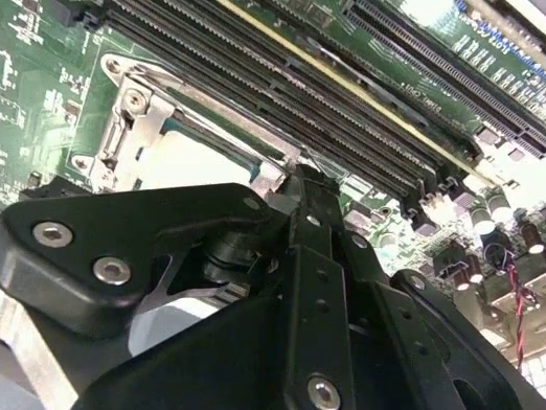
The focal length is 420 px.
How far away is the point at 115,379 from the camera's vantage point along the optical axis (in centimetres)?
5.8

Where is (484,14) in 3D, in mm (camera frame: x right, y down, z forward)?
(33, -30, 64)

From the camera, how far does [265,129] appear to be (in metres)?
0.164

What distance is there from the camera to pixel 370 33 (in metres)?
0.126

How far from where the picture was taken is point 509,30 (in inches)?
2.52

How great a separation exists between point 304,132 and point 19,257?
113mm

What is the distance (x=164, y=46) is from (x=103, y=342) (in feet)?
0.358

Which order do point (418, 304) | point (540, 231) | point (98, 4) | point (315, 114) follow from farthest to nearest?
point (540, 231) → point (315, 114) → point (98, 4) → point (418, 304)

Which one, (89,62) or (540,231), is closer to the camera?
(89,62)

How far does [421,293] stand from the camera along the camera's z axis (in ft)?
0.363

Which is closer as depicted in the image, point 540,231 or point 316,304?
point 316,304

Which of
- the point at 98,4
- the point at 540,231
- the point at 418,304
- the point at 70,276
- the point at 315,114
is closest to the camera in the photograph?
the point at 70,276

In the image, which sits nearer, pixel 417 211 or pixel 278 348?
pixel 278 348

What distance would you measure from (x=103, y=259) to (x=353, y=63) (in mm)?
108

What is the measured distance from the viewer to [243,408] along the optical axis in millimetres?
62

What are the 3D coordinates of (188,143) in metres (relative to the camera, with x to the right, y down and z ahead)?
(-0.033, -0.024, 0.166)

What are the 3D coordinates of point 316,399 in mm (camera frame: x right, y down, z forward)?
(6, 29, 60)

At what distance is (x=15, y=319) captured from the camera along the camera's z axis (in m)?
0.070

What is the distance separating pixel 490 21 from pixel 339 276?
0.187 ft

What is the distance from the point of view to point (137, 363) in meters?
0.062

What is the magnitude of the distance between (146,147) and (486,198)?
0.143m

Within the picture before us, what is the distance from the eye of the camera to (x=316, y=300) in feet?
0.267

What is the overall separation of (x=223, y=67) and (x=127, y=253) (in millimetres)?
96
